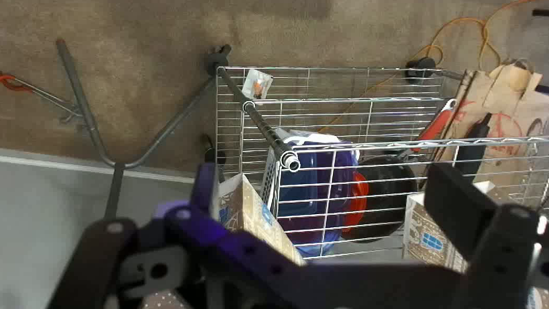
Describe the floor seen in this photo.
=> The floor is partly brown and partly smooth gray, with a pale strip between the two areas.
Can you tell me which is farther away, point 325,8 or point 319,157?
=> point 325,8
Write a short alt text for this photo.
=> A dark robot gripper reaches toward a wire cart filled with assorted household items.
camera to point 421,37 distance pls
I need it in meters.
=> 1.73 metres
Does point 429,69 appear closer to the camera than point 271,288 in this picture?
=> no
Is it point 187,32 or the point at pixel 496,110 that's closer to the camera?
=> the point at pixel 496,110
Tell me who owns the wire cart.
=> I can't tell who owns the wire cart from this photo.
